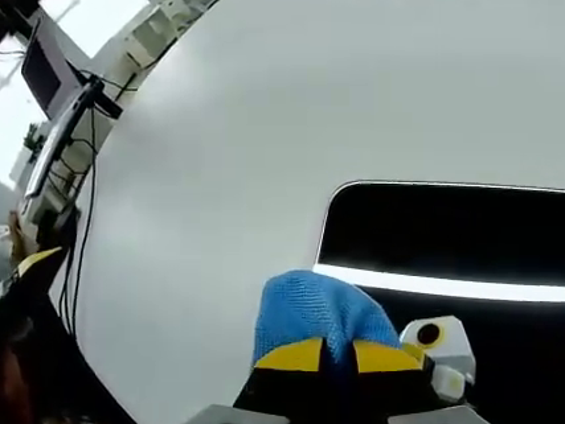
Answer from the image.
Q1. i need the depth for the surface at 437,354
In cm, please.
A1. ~9.6 centimeters.

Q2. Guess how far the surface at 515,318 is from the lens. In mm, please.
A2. ~91 millimeters.

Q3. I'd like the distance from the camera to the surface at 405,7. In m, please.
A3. ~0.243 meters.

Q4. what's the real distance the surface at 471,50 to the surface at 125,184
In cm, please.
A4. ~43.1 centimeters.

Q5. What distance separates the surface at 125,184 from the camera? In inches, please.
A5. ~13.4 inches.

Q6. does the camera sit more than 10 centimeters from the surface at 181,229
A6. Yes.

